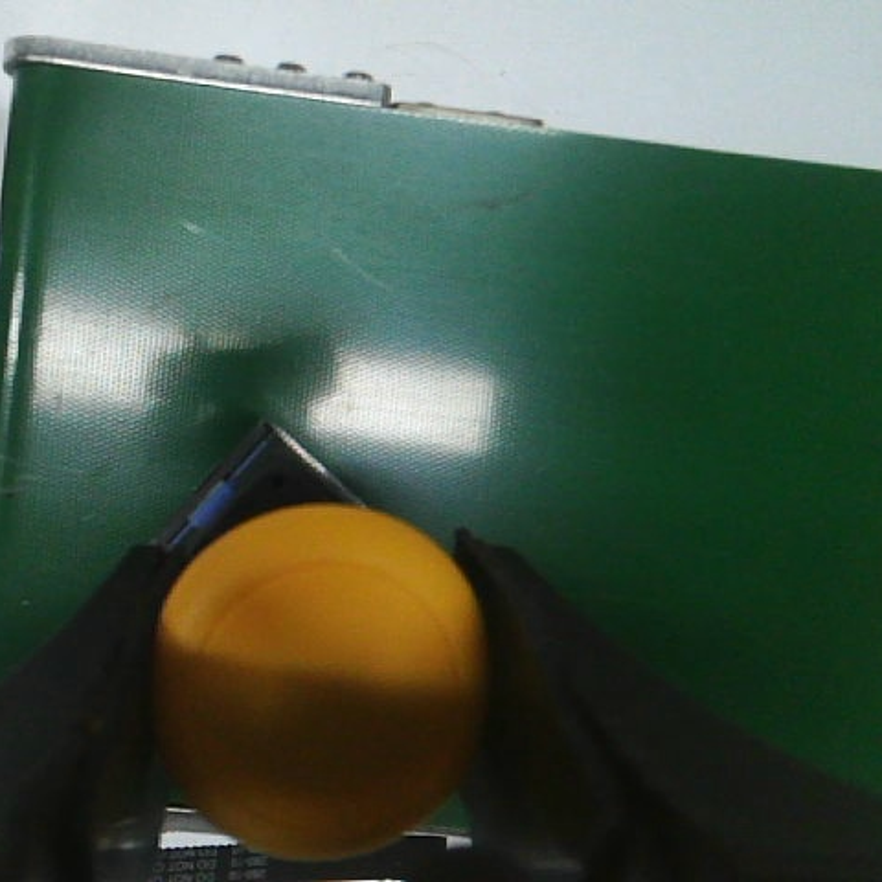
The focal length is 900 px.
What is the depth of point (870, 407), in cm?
19.4
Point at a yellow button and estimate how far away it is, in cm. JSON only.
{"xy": [318, 689], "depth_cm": 9.9}
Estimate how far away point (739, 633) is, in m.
0.193
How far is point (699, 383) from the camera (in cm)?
19.2
